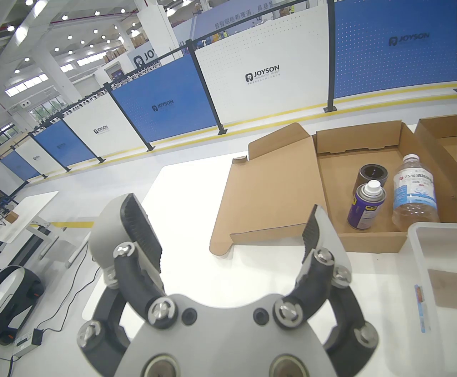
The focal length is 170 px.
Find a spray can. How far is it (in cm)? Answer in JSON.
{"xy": [370, 195], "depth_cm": 27.2}
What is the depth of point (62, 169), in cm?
450.4
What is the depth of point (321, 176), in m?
0.453
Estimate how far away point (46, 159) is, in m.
4.302
